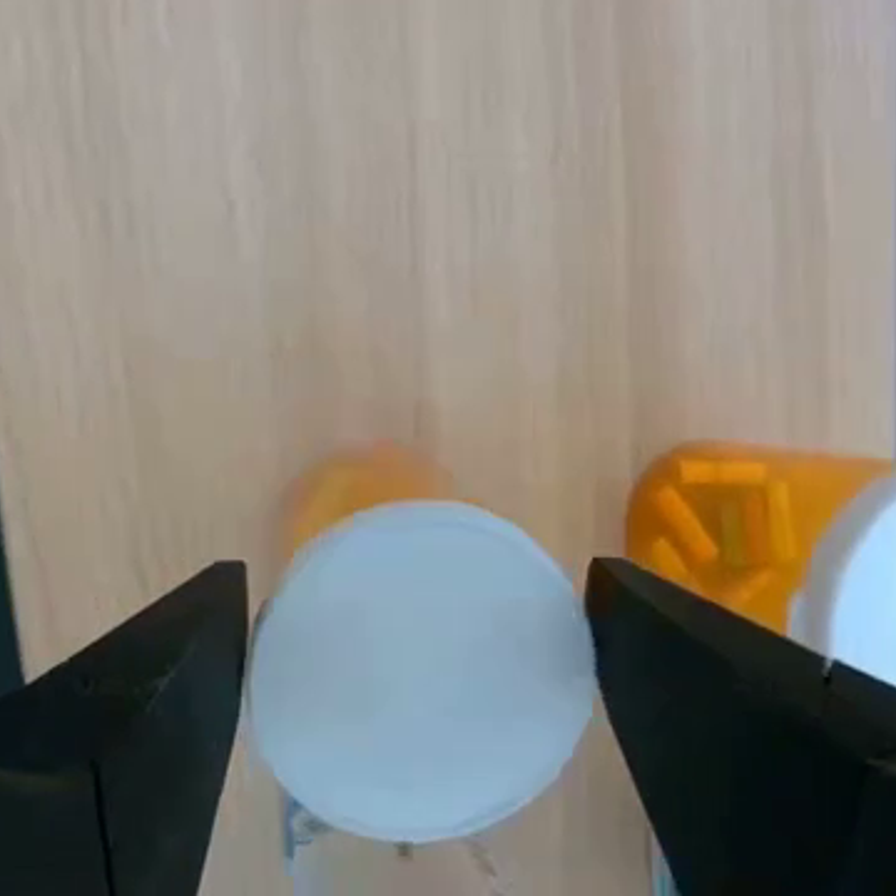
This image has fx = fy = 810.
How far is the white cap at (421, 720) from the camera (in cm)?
10.6
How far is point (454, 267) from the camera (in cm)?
16.3
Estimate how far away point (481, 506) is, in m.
0.169
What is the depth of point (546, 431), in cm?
16.9
